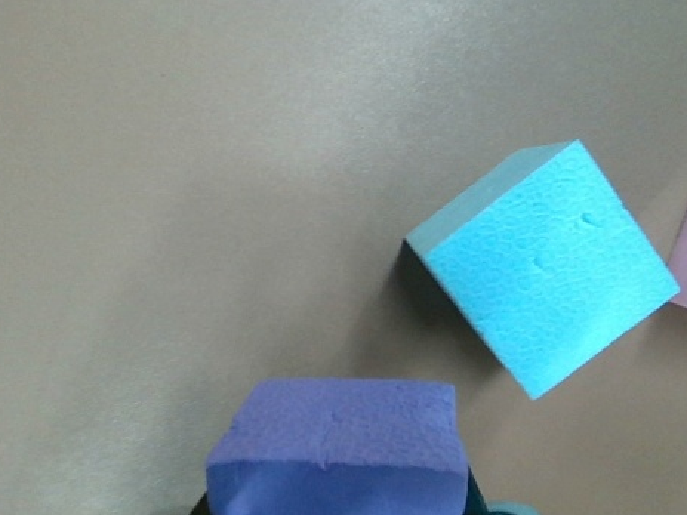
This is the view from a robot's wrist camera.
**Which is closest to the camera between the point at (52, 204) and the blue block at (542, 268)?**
the blue block at (542, 268)

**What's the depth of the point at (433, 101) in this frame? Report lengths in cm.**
22.3 cm

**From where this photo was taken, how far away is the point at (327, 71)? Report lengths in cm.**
22.2 cm

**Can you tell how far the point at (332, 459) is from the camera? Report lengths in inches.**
4.7 in

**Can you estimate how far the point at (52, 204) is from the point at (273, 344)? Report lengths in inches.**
4.0 in

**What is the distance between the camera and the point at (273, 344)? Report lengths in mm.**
238 mm

